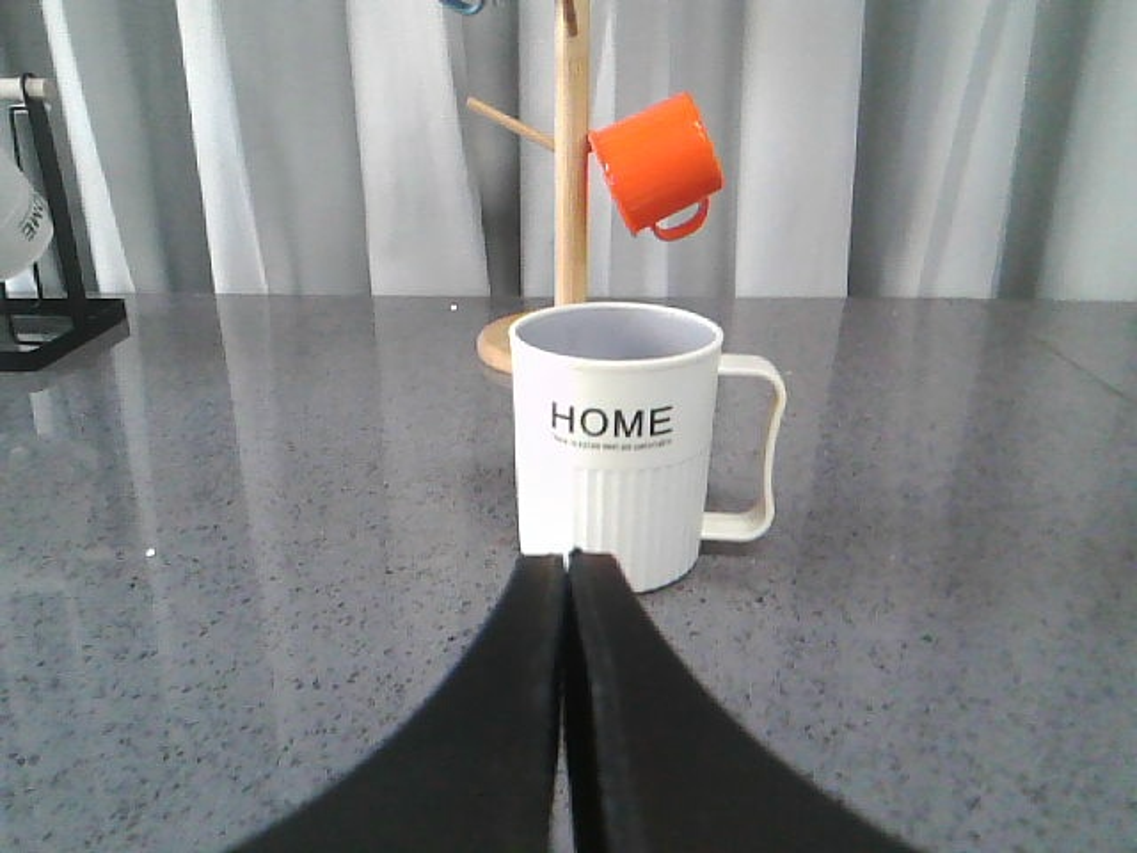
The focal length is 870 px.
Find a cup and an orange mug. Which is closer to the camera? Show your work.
Cup: pixel (613, 377), depth ≈ 30.2 cm
Orange mug: pixel (658, 159), depth ≈ 53.7 cm
Compare the depths: 30.2 < 53.7
Answer: cup
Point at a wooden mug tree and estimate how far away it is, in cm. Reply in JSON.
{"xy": [571, 134], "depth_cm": 55.3}
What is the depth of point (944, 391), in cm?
54.5
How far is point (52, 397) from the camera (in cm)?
53.4
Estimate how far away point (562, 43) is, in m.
0.534
